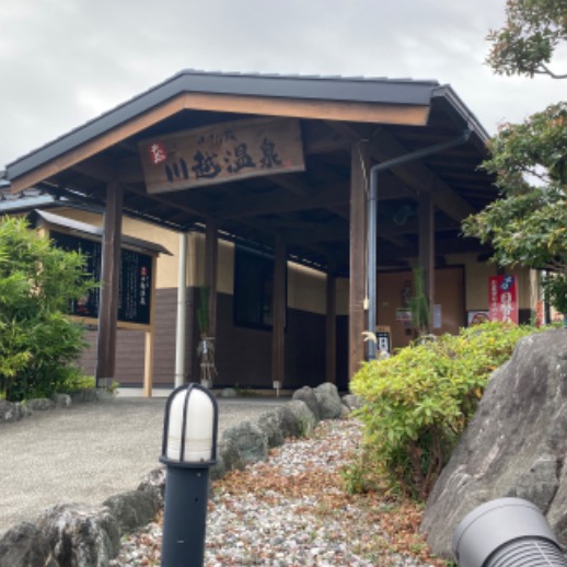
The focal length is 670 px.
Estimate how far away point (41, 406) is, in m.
7.721
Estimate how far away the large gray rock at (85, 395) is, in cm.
850.0
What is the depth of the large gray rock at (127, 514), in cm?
362.7
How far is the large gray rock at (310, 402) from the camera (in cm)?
672.7
